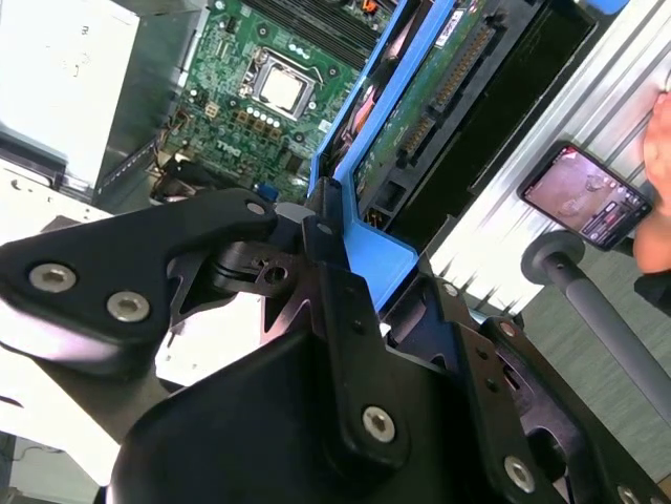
Q: Could you tell me how far apart pixel <18, 252> and pixel <334, 393> really are? Reply in plain English.
A: Pixel <18, 252> and pixel <334, 393> are 5.6 cm apart.
Q: Could you tell me how far apart pixel <471, 454> and pixel <135, 280> really are? Reply in plain English.
A: Pixel <471, 454> and pixel <135, 280> are 6.6 cm apart.
Q: Could you tell me how far apart pixel <238, 171> and pixel <261, 42> really are? Reply in plain English.
A: Pixel <238, 171> and pixel <261, 42> are 13.4 cm apart.
Q: Could you figure out which of pixel <238, 171> and pixel <471, 454> is farther away? Reply in plain English.
A: Comparing how far pixel <238, 171> and pixel <471, 454> are from the camera, the farther is pixel <238, 171>.
Q: Distance of pixel <261, 42> from the lens? Reply in plain English.
A: Pixel <261, 42> sits 39.2 cm from the camera.
